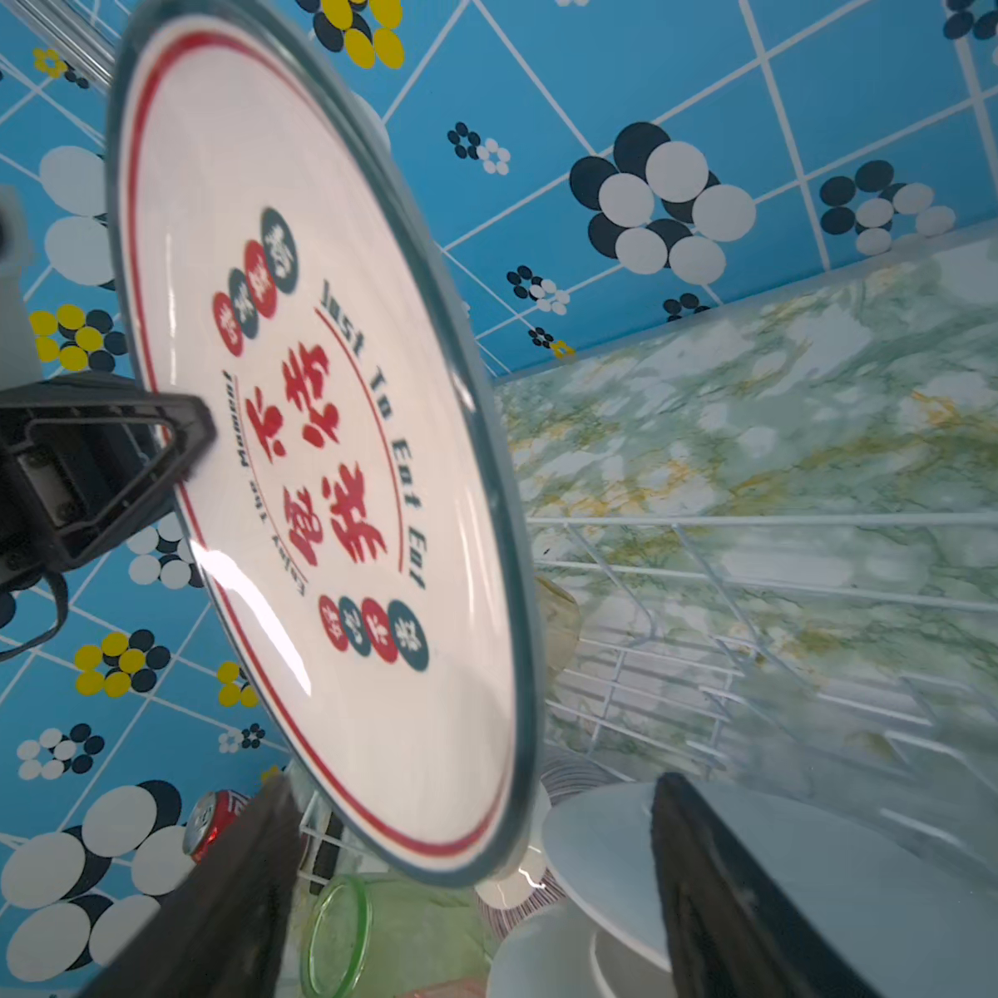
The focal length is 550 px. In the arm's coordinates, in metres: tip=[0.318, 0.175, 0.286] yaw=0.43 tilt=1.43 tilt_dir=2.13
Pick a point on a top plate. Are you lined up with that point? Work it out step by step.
Top plate: at (358, 538)
Spot straight below the gripper: (530, 834)
Error right in the picture ≈ -0.020 m
Error up in the picture ≈ 0.062 m
Picture right, in the arm's axes = (cos(yaw), sin(yaw)) = (cos(0.43), sin(0.43)) = (0.909, 0.417)
Picture up, in the arm's axes = (-sin(yaw), cos(yaw)) = (-0.417, 0.909)
Move = error right × picture right + error up × picture up = -0.020 × (0.909, 0.417) + 0.062 × (-0.417, 0.909) = (-0.044, 0.048) m
New position = tip + move = (0.318, 0.175) + (-0.044, 0.048) = (0.274, 0.223) m
Length of the move = √((-0.044)² + 0.048²) = 0.065 m
Lined up (within 0.02 m)? 0.065 ≥ 0.02, so no
